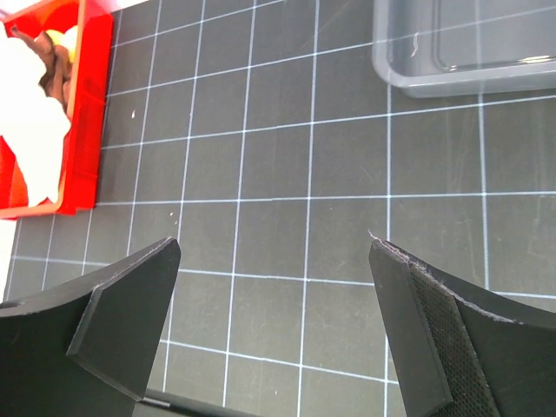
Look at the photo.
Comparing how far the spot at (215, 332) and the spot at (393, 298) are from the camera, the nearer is the spot at (393, 298).
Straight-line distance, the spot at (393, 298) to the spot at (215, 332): 41 cm.
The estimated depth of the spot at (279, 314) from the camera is 45 cm.
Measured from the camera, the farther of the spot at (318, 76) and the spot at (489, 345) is the spot at (318, 76).
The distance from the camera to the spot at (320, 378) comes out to 42 cm.
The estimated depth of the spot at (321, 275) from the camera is 44 cm.
